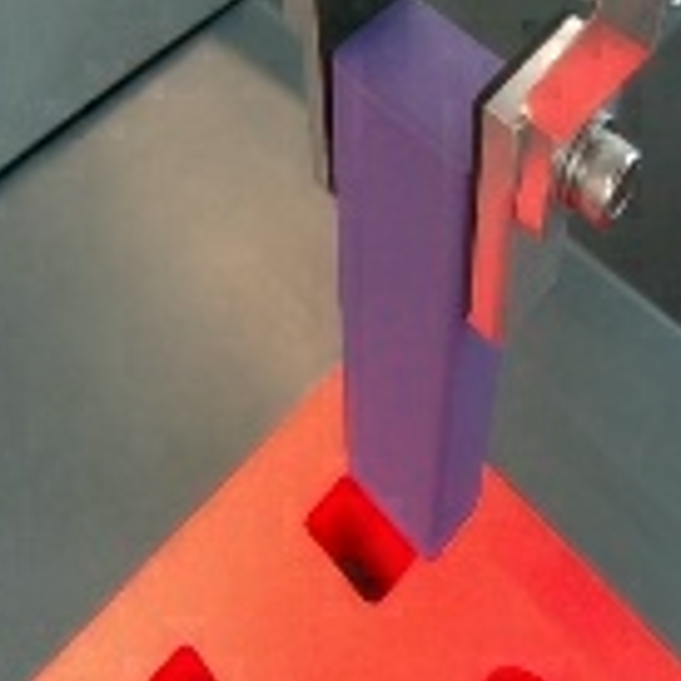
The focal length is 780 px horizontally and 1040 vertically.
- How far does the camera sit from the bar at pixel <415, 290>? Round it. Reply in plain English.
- I'd estimate 14cm.
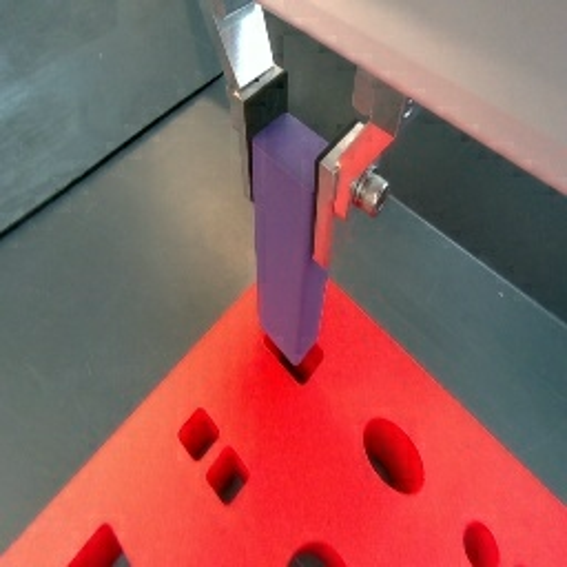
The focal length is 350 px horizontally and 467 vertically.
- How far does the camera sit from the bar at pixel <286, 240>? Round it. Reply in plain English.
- I'd estimate 15cm.
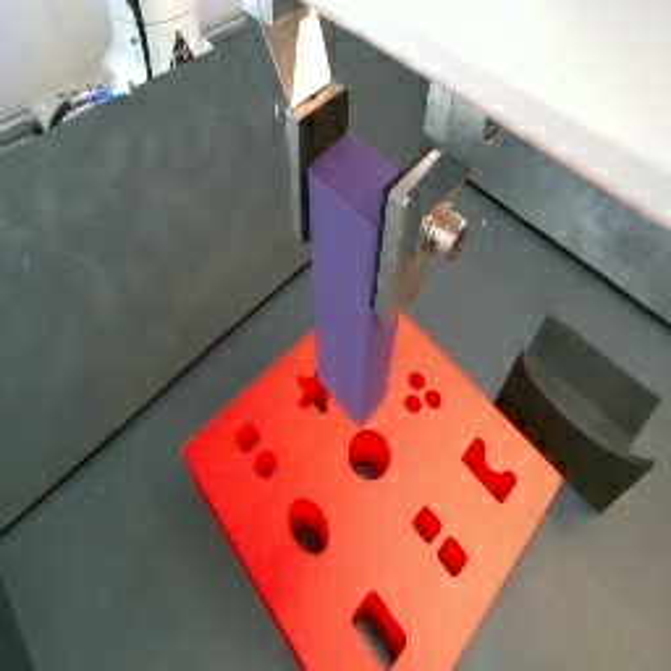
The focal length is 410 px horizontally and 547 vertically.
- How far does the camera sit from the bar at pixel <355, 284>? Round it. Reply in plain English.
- I'd estimate 15cm.
